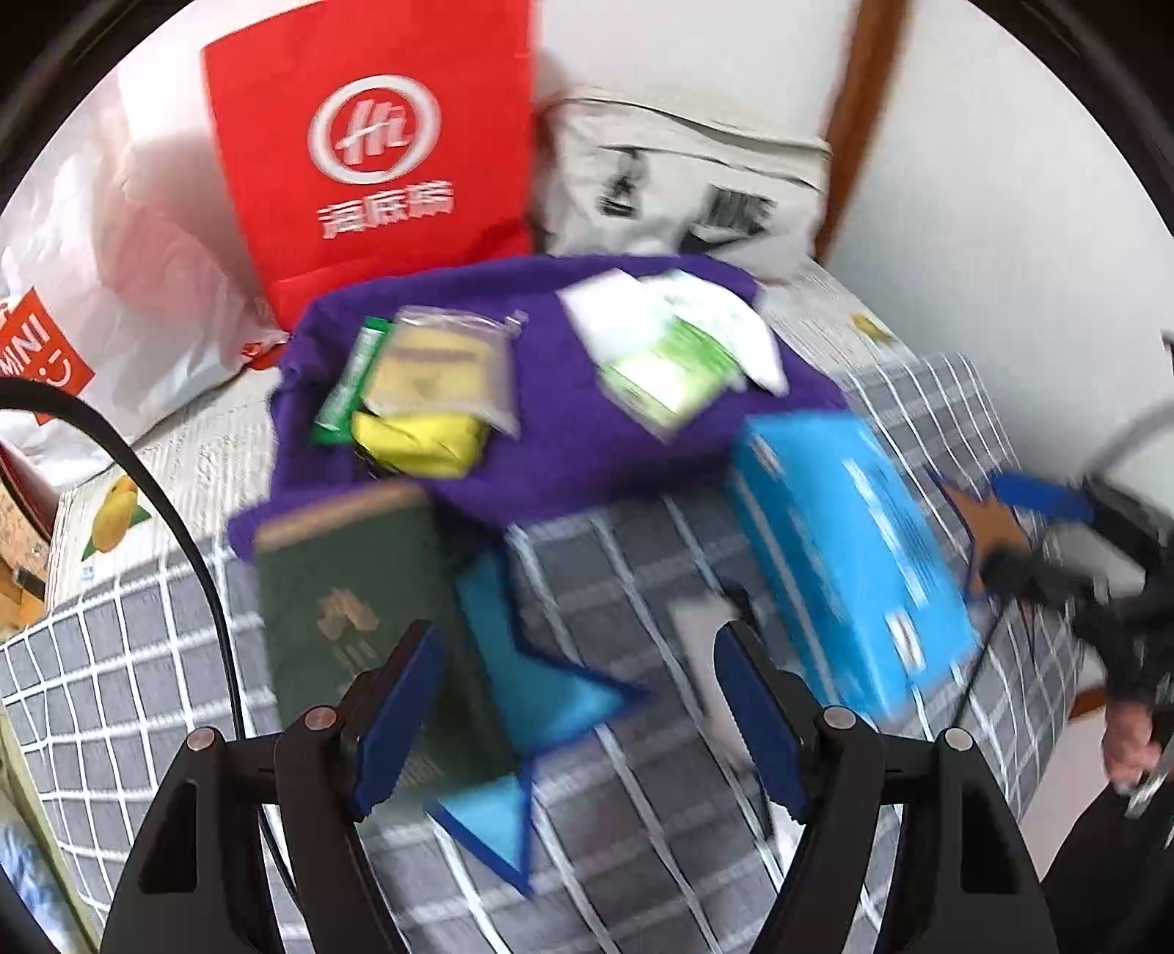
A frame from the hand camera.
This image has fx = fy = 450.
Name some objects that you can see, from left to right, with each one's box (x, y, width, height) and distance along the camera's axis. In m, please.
- purple cloth: [228, 256, 618, 302], 0.254 m
- green packet: [310, 317, 82, 128], 0.238 m
- yellow snack packet: [351, 411, 139, 68], 0.211 m
- clear plastic packet: [362, 307, 163, 130], 0.243 m
- white Nike bag: [538, 87, 292, 193], 0.296 m
- green packet: [600, 318, 138, 123], 0.252 m
- blue box: [732, 412, 245, 309], 0.165 m

